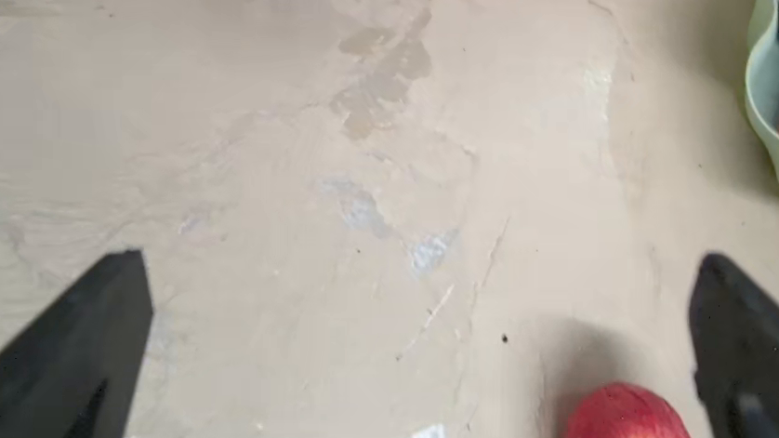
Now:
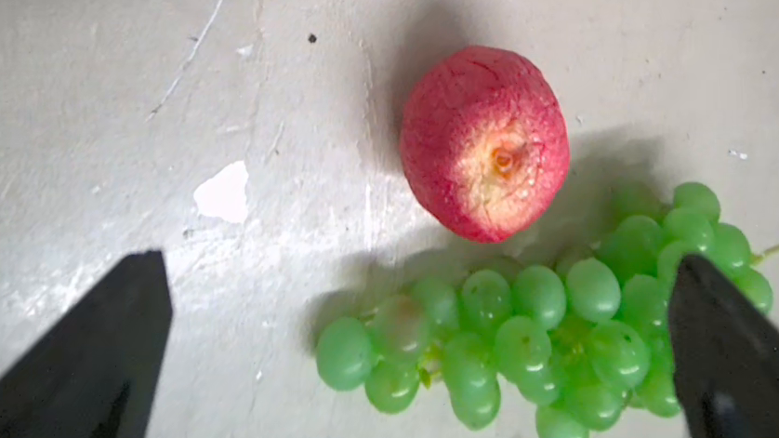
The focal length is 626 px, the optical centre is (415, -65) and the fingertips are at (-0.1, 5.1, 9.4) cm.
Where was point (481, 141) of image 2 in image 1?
out of view
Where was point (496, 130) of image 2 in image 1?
out of view
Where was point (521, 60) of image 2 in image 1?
[664, 402]
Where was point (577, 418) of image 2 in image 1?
out of view
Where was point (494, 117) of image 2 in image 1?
[642, 435]
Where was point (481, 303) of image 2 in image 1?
out of view
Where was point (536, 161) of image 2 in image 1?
out of view
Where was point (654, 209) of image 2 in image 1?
out of view
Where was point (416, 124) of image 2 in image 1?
[579, 431]
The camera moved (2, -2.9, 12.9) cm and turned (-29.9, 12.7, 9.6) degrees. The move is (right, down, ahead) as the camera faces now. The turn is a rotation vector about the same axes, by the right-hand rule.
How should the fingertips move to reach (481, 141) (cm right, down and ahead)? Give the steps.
Match in image 1: out of view, so can't triangulate
Estimated depth ≈ 18.6 cm
Right of the camera ≈ 2.0 cm
Down from the camera ≈ 5.8 cm
From the fingertips = (right, down, depth) − fingertips = (2.0, 5.8, 18.6) − (-0.1, 5.1, 9.4) = (2.1, 0.7, 9.2) cm
Between the fingers? no
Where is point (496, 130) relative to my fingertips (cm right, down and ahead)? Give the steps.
Match in image 1: out of view, so can't triangulate
Estimated depth ≈ 18.7 cm
Right of the camera ≈ 2.4 cm
Down from the camera ≈ 5.5 cm
From the fingertips = (right, down, depth) − fingertips = (2.4, 5.5, 18.7) − (-0.1, 5.1, 9.4) = (2.5, 0.4, 9.3) cm
Between the fingers? no
